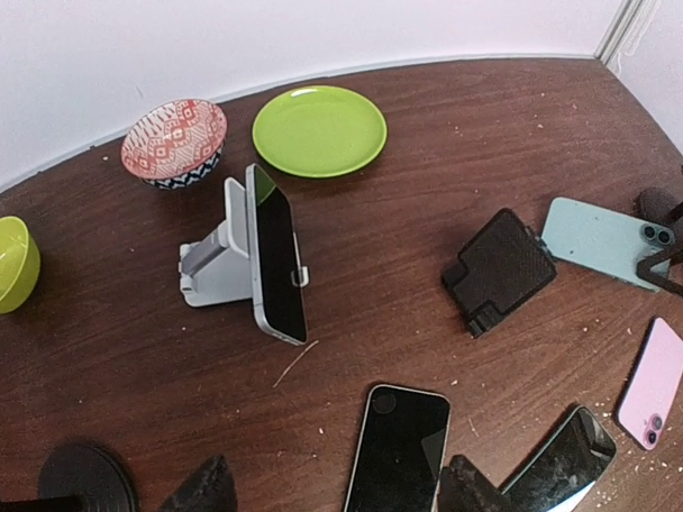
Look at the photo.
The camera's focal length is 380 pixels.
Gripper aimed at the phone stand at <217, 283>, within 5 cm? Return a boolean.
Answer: false
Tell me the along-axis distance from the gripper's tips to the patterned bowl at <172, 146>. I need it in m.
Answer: 0.360
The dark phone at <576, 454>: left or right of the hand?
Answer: right
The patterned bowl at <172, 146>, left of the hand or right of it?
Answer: left
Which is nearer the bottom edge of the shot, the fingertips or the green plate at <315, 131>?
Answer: the fingertips
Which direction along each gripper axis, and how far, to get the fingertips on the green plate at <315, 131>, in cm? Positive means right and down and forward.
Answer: [-2.6, -7.3, 38.6]
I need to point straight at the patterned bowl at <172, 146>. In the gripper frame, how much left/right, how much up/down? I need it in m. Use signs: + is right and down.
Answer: [-0.193, -0.067]
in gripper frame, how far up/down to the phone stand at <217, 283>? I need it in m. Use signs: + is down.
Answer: 0.053
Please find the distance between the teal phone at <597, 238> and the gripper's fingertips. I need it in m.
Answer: 0.373
